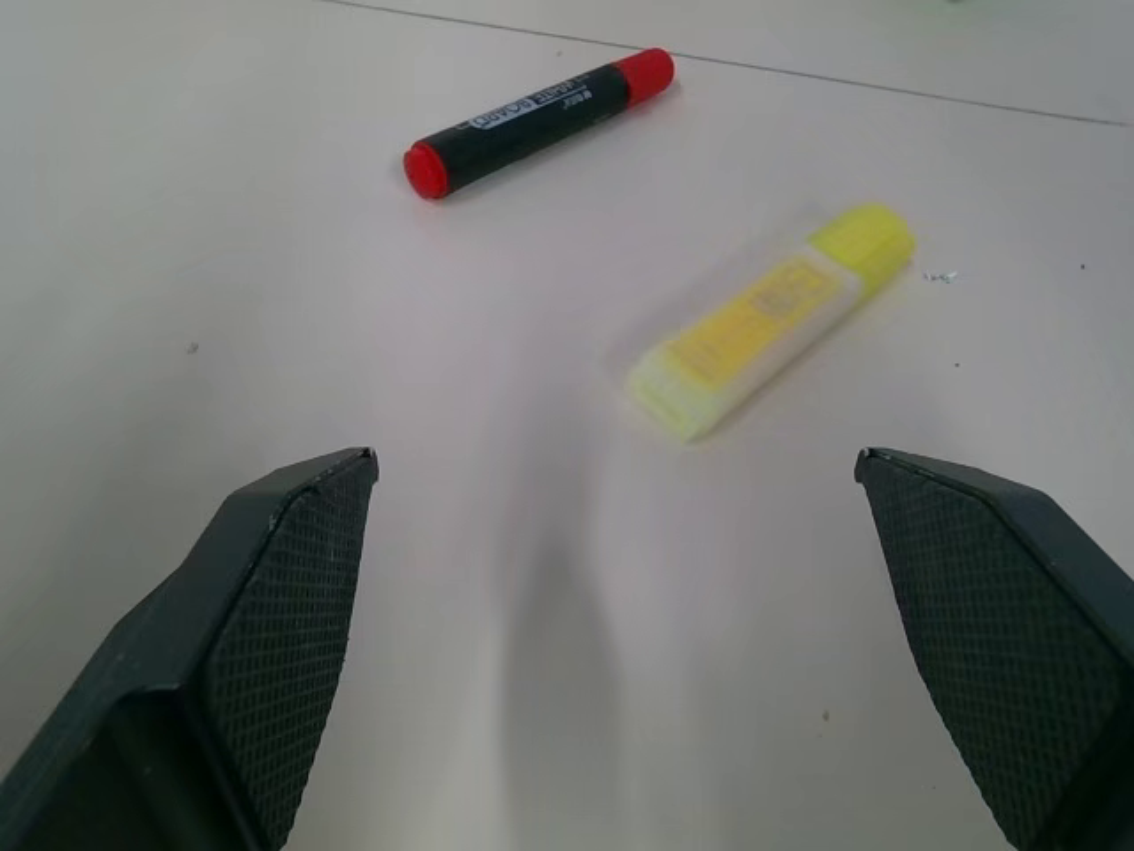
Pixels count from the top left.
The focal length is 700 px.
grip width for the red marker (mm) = 17
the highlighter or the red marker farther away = red marker
